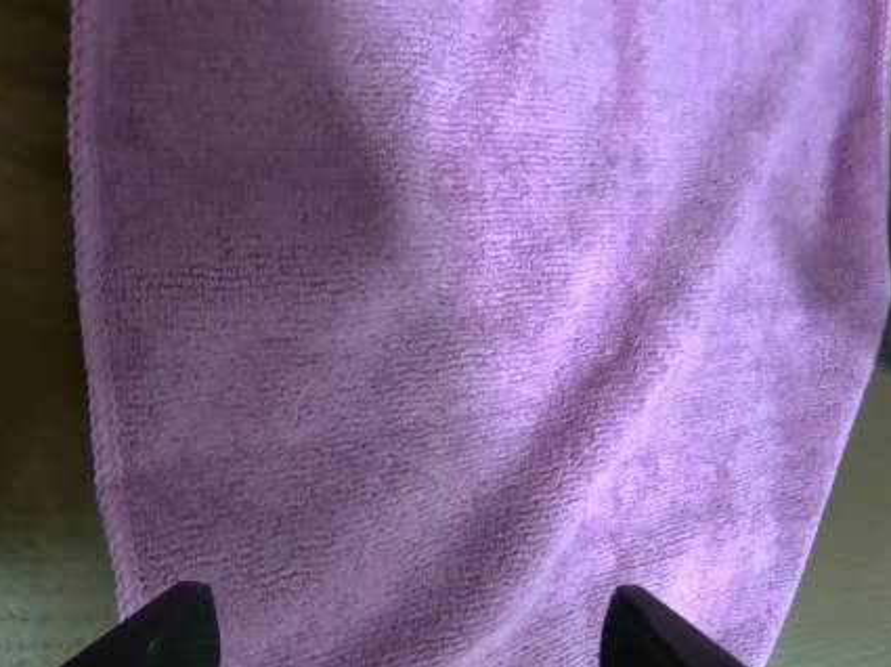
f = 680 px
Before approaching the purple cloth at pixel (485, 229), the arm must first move 23 mm right and 27 mm up.
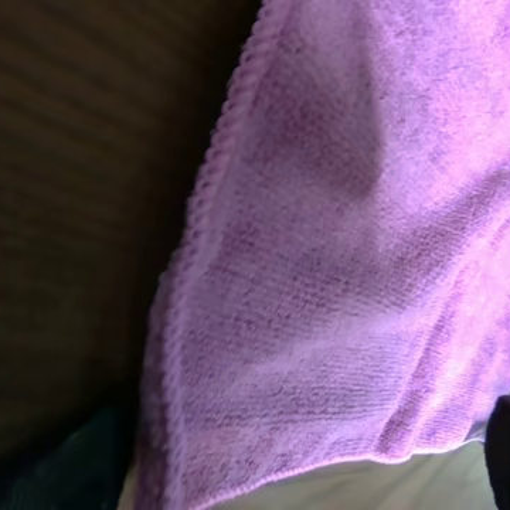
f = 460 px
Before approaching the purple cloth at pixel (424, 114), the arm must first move 37 mm right and 50 mm up.
